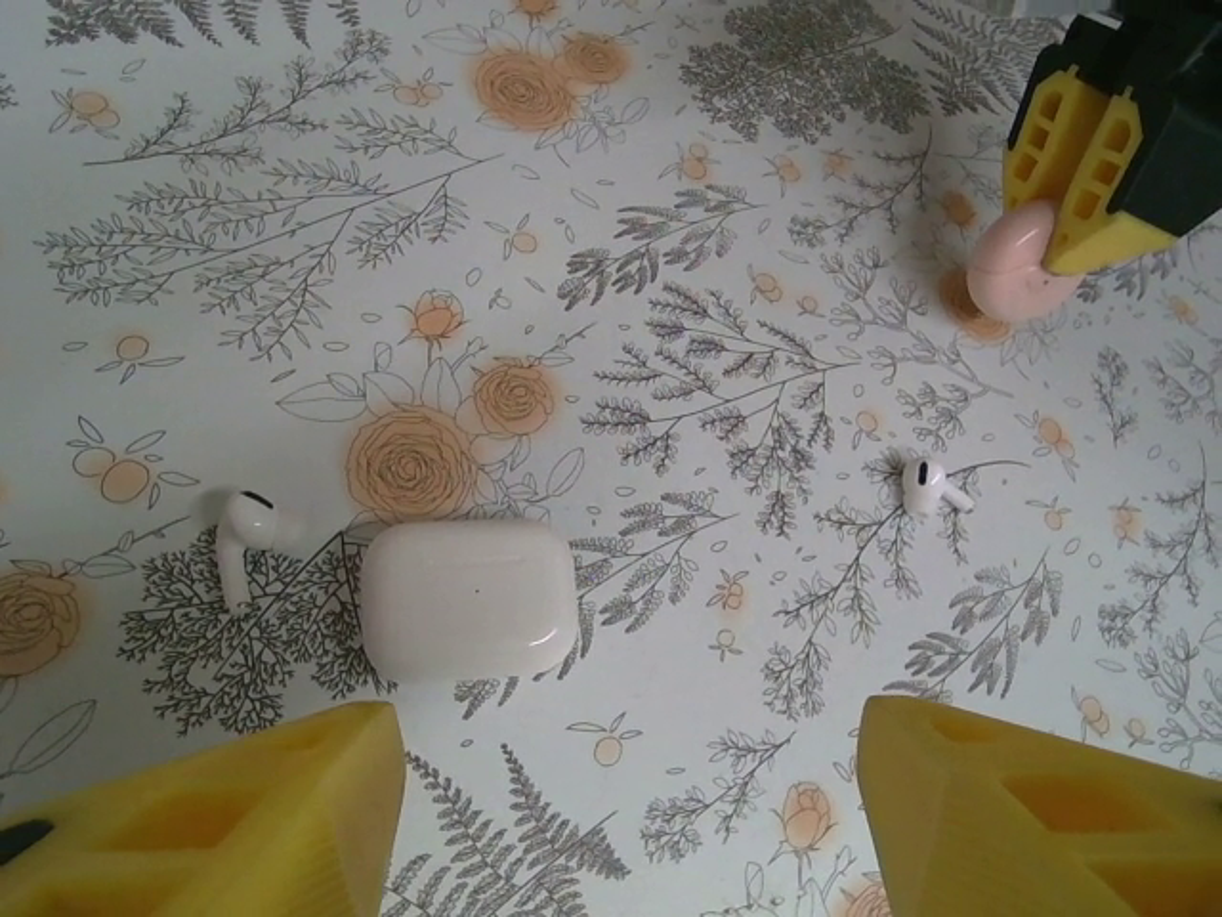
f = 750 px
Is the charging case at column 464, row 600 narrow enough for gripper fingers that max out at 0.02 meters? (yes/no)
No.
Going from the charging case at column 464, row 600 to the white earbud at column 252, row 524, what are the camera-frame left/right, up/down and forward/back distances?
Left: 0.057 meters; up: 0.021 meters; back: 0.001 meters.
